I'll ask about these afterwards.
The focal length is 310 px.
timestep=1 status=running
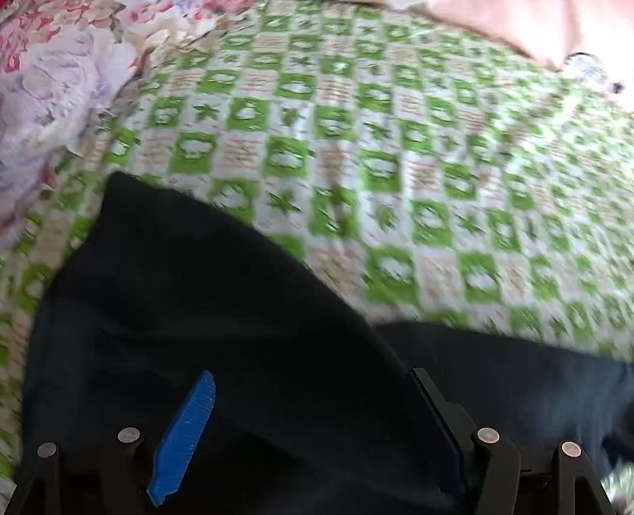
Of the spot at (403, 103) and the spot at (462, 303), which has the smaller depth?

the spot at (462, 303)

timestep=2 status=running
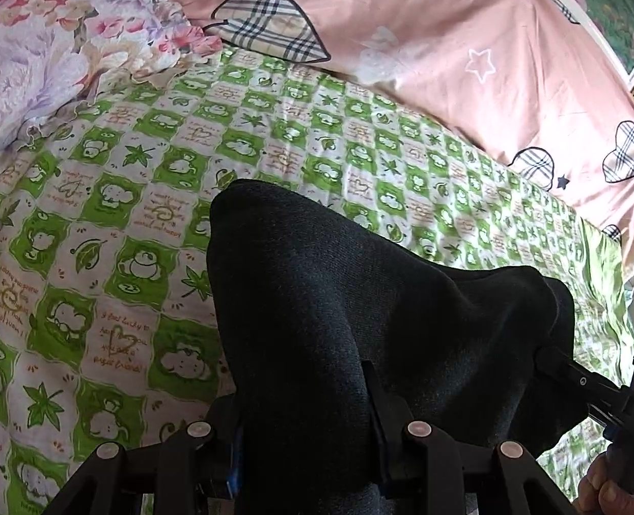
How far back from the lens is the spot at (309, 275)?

101 millimetres

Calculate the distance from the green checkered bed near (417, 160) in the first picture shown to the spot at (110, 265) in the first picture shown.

261 millimetres

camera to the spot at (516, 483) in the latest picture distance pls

47 millimetres

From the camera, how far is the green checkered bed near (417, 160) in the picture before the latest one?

268 millimetres

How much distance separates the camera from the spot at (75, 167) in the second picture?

181 millimetres

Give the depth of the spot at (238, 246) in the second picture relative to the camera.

104 millimetres

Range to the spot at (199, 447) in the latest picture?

62 millimetres

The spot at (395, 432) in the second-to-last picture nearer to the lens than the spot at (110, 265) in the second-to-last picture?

yes

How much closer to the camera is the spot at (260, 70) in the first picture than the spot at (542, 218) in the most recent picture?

202 millimetres

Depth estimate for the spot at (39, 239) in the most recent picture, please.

144 millimetres

